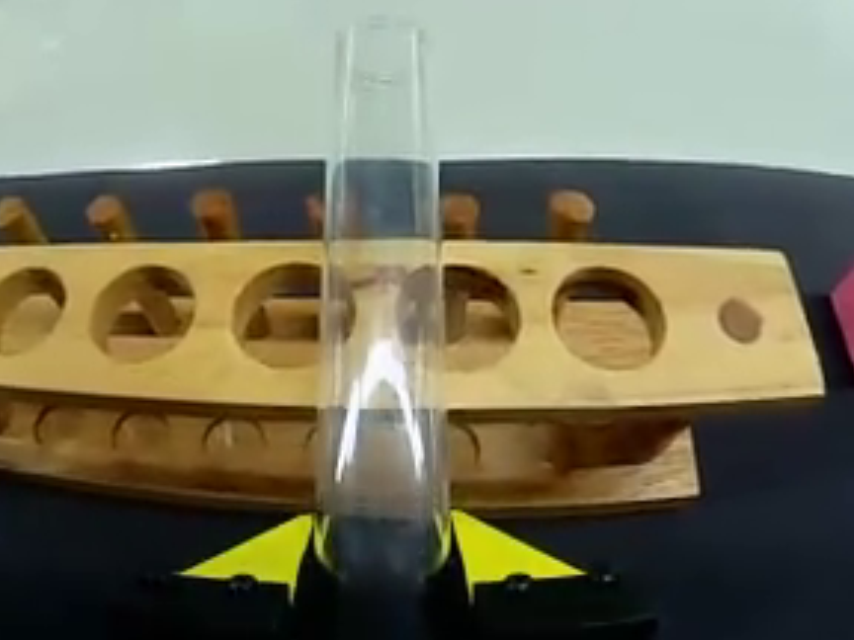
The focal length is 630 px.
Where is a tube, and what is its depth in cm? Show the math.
Position in the image: (384, 528)
Opposite edges: (318, 520), (449, 520)
Size in pixels = 449 - 318 = 131 px
Actual size ≈ 2.0 cm
Depth = focal length × actual size / size in pixels = 630 × 2.0 / 131 = 9.6 cm
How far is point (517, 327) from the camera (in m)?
0.113
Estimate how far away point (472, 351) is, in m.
0.115
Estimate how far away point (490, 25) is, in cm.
168.3
